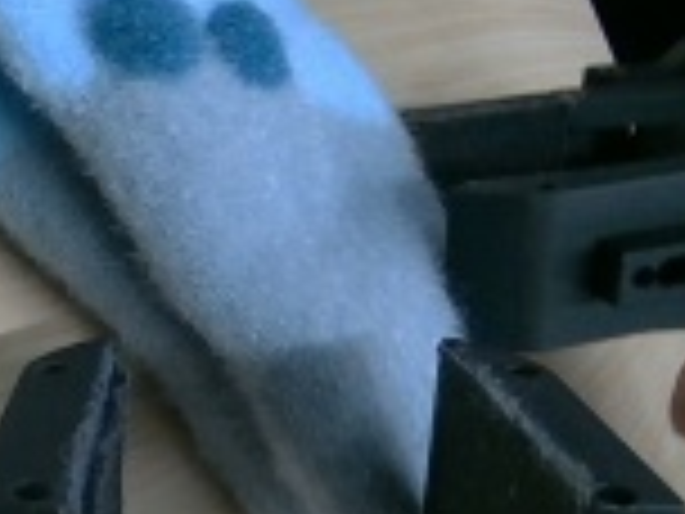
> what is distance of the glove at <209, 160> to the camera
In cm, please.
9.7
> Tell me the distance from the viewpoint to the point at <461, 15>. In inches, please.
11.5
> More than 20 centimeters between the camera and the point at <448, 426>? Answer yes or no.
no
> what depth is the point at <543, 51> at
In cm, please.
34.9
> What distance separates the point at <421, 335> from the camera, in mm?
122
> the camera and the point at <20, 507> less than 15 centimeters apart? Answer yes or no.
yes
